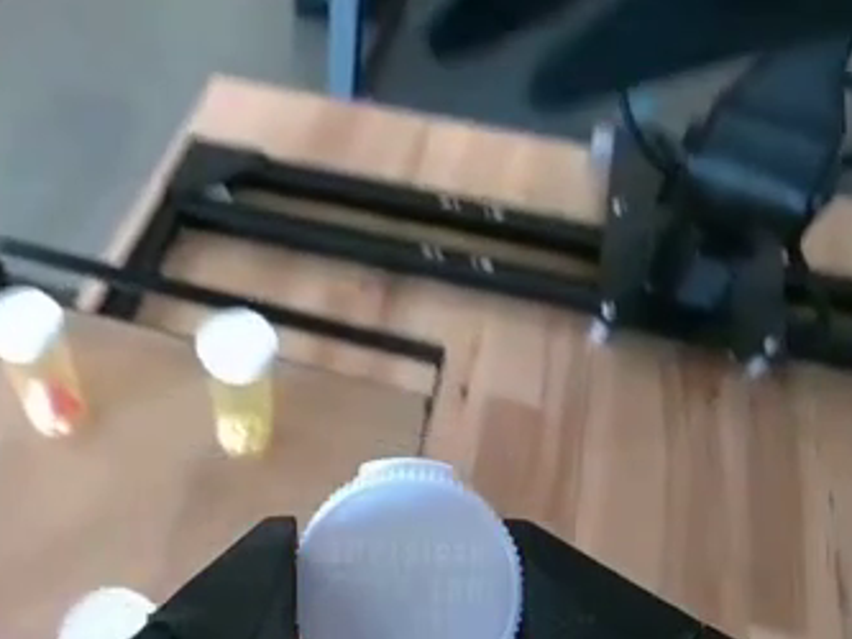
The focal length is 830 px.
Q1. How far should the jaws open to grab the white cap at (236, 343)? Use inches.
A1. 1.1 in.

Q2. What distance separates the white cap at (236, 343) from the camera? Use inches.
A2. 11.4 in.

